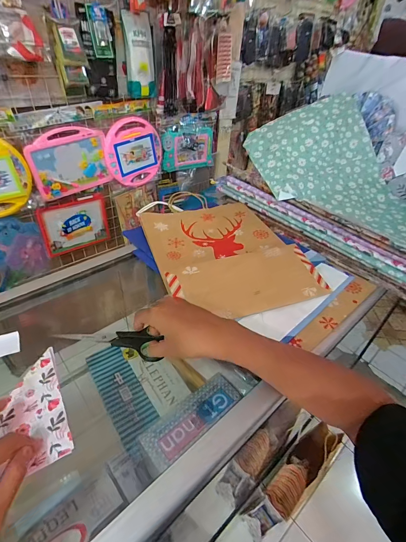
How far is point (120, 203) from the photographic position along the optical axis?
1324mm

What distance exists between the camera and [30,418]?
30.4 cm

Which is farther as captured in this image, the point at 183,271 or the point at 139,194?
the point at 139,194

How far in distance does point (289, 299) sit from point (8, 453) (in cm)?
38.5

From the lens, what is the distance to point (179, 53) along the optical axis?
1.07m

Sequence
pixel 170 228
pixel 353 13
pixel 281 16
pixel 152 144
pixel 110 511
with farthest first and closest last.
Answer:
1. pixel 353 13
2. pixel 281 16
3. pixel 152 144
4. pixel 170 228
5. pixel 110 511

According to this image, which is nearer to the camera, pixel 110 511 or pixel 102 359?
pixel 110 511

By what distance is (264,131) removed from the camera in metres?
0.64

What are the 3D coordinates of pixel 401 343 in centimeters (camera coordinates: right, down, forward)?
(125.2, 45.6, 178.6)

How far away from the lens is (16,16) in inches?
30.26

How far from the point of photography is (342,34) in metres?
1.75

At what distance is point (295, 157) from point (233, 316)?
40.8cm

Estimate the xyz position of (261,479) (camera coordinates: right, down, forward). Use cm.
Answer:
(23.1, 82.3, 112.1)

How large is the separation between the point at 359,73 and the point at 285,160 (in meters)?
0.28

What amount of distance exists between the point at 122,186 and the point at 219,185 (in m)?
0.68

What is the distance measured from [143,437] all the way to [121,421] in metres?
0.12

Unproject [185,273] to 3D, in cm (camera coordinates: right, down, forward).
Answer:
(-2.8, 0.3, 46.0)

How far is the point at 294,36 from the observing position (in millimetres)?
1543

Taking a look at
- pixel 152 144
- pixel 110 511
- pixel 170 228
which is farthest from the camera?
pixel 152 144

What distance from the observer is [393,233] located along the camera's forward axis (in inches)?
22.23

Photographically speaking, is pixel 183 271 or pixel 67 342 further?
pixel 67 342

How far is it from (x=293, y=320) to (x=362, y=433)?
15.6 centimetres

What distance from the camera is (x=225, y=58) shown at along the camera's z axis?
1176 mm
